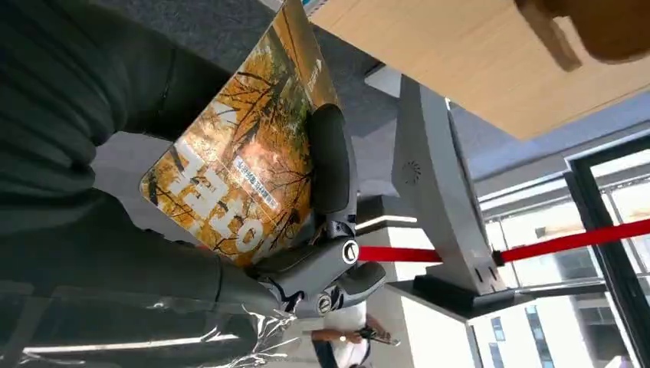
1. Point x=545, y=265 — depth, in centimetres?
Close to 308.4cm.
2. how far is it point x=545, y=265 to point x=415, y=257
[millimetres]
About 2715mm, straight-line.
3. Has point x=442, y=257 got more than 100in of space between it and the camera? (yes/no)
no
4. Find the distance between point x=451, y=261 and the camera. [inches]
Point x=451, y=261 sits about 43.1in away.
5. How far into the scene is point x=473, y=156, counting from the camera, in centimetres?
Approximately 253.7cm.
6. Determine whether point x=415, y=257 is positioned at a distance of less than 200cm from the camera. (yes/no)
yes
